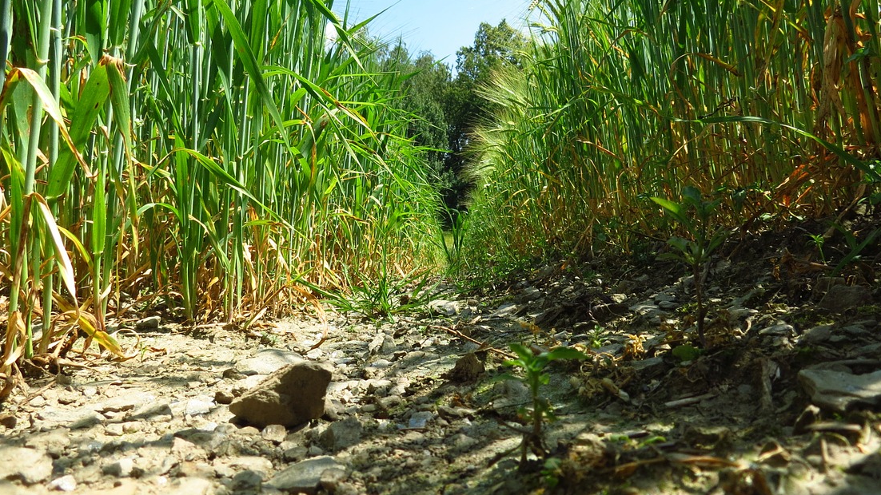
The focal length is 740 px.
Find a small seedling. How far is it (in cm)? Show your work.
Position in the image: (695, 239)
Opposite edges: (688, 186), (704, 346)
Apparent size = √((704 − 688)² + (346 − 186)²) = 161 px
Actual size ≈ 14.1 cm
Depth = focal length × actual size / apparent size = 740 × 14.1 / 161 = 64.8 cm
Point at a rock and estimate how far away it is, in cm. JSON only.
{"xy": [863, 387], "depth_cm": 45.1}
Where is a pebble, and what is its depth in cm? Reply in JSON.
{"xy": [9, 464], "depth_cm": 47.4}
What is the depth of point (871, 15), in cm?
70.7
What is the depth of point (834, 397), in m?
0.45
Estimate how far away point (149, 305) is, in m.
0.92
